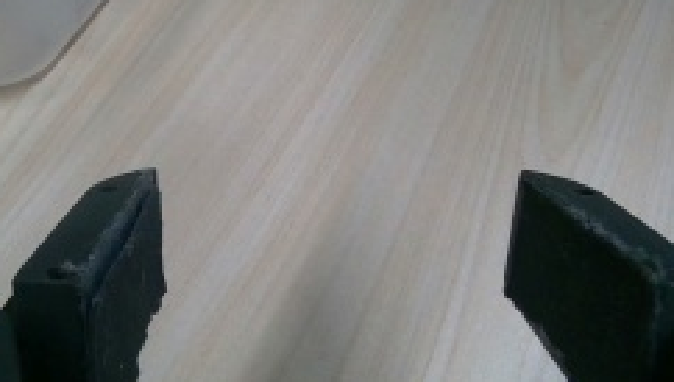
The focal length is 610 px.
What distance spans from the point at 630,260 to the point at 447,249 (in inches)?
4.29

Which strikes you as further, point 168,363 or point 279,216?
point 279,216

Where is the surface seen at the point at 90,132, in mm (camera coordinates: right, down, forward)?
(-78, -18, 184)

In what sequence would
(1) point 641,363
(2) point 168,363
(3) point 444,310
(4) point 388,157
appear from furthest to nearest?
(4) point 388,157, (3) point 444,310, (2) point 168,363, (1) point 641,363

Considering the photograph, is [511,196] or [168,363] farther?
[511,196]

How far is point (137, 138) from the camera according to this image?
18.6 centimetres

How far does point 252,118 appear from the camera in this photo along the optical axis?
19.7 cm

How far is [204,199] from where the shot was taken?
18.0 centimetres

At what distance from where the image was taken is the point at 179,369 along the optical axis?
0.155 meters

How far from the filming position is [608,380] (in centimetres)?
8.1

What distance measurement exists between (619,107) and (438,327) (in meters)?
0.114

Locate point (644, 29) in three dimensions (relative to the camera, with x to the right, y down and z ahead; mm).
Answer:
(123, -65, 251)

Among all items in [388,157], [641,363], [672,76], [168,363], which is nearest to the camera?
[641,363]

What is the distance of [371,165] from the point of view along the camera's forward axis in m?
0.196

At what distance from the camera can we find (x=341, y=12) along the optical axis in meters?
0.228

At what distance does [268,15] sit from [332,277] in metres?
0.103

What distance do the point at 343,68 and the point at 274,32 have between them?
29 millimetres

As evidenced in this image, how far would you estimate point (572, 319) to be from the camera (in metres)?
0.089

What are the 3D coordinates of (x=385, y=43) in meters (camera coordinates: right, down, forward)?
(0.017, -0.054, 0.224)

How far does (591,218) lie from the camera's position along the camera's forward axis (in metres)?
0.086

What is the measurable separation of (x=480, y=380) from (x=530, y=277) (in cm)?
7.7

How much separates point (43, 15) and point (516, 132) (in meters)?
0.156

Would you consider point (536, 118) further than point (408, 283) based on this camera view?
Yes
